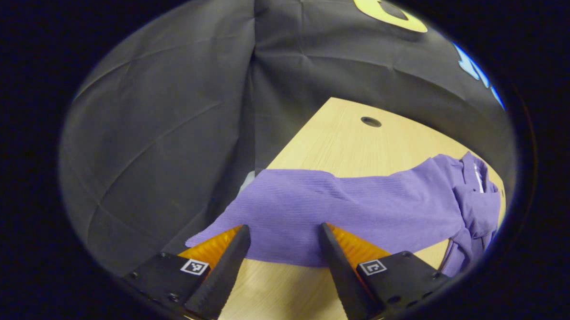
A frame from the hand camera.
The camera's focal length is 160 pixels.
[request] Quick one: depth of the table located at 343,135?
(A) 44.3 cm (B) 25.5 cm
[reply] (B) 25.5 cm
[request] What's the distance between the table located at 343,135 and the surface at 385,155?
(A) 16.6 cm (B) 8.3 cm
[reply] (B) 8.3 cm
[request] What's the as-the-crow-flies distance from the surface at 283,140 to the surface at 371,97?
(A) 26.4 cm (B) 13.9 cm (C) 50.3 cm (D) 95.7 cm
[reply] (C) 50.3 cm
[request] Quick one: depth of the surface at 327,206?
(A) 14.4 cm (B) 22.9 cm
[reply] (A) 14.4 cm
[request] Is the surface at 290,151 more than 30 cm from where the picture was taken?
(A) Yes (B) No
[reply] (B) No
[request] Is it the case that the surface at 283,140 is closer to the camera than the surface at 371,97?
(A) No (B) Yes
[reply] (A) No
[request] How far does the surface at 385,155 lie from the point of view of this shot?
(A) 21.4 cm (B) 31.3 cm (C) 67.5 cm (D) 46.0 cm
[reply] (A) 21.4 cm
